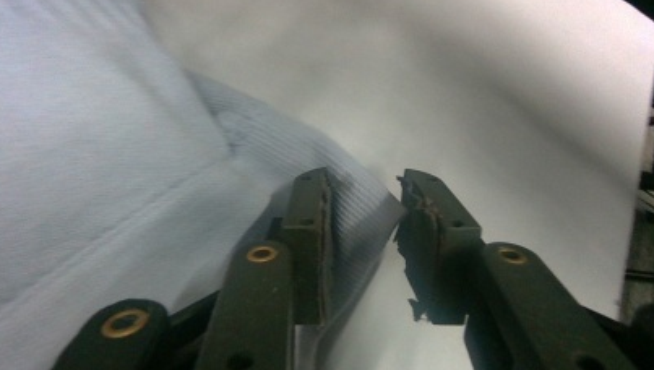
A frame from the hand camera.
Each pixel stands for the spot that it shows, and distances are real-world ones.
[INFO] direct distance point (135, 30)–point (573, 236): 19.4 cm
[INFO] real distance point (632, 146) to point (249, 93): 18.6 cm
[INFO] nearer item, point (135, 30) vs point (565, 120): point (135, 30)
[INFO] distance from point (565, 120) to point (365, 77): 10.2 cm
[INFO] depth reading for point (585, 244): 14.2 cm
